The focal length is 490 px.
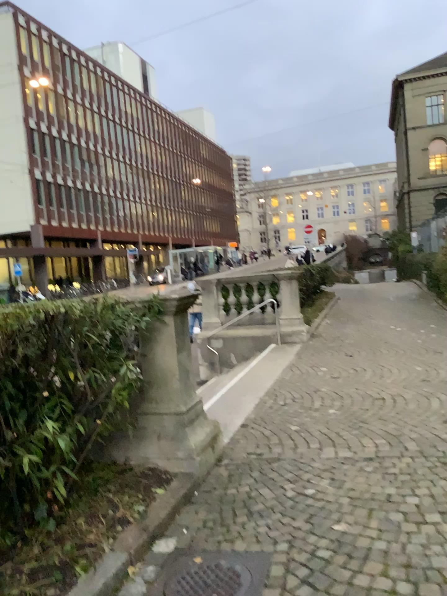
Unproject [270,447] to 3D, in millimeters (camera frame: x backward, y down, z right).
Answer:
(-4312, 1361, 416)

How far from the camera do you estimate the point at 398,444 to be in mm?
4031

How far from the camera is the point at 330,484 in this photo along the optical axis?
3482 mm

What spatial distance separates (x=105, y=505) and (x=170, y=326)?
4.52ft

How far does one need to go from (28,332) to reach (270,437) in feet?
8.32

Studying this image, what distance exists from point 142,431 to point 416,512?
80.3 inches

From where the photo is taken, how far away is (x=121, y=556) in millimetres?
2734

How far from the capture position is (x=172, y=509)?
330cm

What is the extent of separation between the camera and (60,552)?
2719 mm

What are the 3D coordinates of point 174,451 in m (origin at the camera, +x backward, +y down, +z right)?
(-3.90, 1.27, -0.38)

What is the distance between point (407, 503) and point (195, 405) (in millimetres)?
1782

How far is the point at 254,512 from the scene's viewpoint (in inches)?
127

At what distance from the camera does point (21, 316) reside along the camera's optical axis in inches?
104

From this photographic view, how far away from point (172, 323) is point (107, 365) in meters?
0.73

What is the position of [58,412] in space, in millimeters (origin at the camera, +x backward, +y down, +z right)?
(-3016, 738, -1005)

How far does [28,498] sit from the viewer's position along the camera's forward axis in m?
3.01

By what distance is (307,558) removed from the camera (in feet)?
8.73
